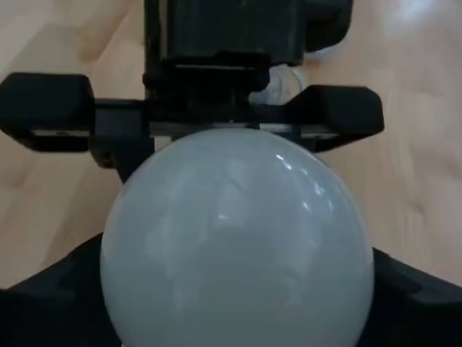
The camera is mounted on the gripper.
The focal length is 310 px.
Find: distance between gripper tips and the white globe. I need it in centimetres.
About 5.0 cm

